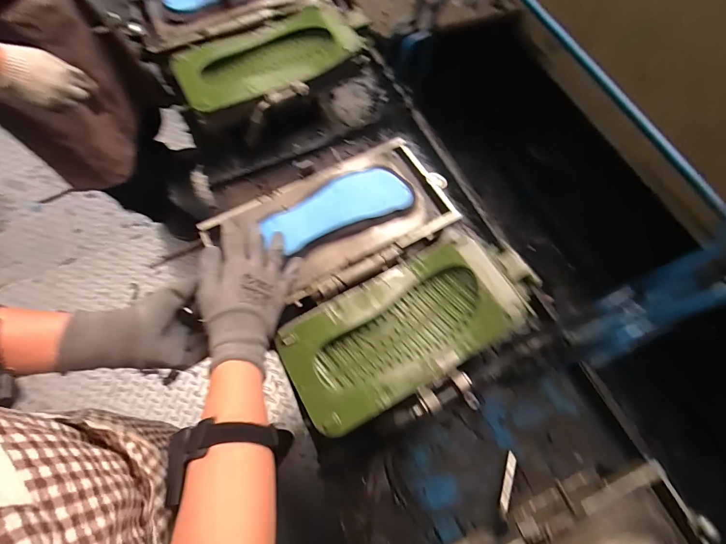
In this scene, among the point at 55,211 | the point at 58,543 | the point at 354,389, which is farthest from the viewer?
the point at 55,211

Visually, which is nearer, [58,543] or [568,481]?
[58,543]

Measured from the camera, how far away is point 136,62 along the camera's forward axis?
3.367 feet

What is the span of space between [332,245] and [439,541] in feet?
1.672

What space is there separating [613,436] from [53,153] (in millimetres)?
1368

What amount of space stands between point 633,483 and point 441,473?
0.270 m

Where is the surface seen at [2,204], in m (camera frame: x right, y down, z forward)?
(-1.478, -0.277, 1.520)

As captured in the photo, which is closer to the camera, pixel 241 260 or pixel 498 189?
pixel 241 260

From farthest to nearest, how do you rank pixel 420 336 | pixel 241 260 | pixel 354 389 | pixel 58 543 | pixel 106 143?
1. pixel 106 143
2. pixel 420 336
3. pixel 354 389
4. pixel 241 260
5. pixel 58 543

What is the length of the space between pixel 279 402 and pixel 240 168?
0.827 m

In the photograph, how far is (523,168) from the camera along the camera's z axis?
5.451 feet

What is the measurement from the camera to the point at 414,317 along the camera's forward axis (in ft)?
1.939

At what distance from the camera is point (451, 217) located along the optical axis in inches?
24.94

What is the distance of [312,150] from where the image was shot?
2.754 feet

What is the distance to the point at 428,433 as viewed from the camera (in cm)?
63.1

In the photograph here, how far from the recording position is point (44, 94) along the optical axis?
0.644 m

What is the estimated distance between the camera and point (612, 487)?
49.6 centimetres

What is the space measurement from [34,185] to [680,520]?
2177 millimetres

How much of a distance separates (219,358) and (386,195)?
1.185 ft

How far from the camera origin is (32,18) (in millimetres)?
689

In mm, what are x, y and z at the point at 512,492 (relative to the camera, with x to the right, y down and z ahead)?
(249, 367, 618)

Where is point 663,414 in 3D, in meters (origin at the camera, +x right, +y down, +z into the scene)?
(0.990, 0.471, 1.221)
